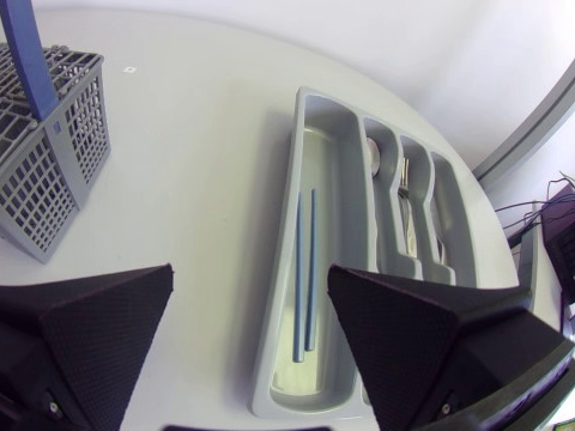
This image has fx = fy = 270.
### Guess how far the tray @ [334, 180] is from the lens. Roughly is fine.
It's roughly 34 cm from the lens.

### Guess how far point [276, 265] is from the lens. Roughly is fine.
It's roughly 21 cm from the lens.

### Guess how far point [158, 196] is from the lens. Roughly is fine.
It's roughly 24 cm from the lens.

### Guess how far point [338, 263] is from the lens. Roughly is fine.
It's roughly 28 cm from the lens.

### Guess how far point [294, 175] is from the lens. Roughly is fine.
It's roughly 25 cm from the lens.

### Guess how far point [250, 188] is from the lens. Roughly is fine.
It's roughly 29 cm from the lens.

